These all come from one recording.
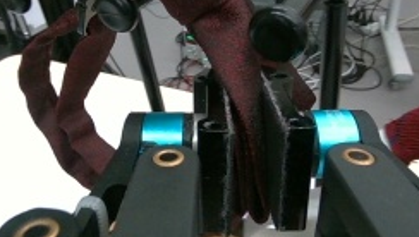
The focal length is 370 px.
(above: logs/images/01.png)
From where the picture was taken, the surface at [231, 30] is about 8.9 centimeters away.
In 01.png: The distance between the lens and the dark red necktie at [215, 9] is 8.7 centimeters.
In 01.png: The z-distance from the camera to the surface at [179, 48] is 184.3 centimeters.
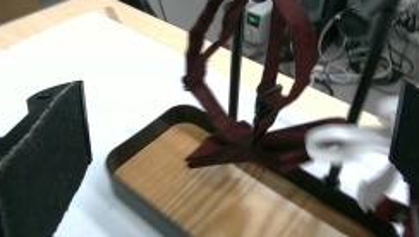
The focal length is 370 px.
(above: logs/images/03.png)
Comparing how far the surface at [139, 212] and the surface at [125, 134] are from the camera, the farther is the surface at [125, 134].
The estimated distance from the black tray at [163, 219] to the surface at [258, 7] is 151.6 centimeters.
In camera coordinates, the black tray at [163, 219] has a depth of 25.6 centimeters.
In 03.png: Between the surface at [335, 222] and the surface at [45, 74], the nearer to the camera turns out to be the surface at [335, 222].
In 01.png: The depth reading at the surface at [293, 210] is 8.9 centimeters.
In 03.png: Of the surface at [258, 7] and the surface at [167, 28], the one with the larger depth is the surface at [258, 7].
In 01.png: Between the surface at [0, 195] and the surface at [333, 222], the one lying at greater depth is the surface at [0, 195].
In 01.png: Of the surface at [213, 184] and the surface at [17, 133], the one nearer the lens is the surface at [213, 184].
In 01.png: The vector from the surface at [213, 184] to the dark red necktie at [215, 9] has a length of 4.1 centimeters.
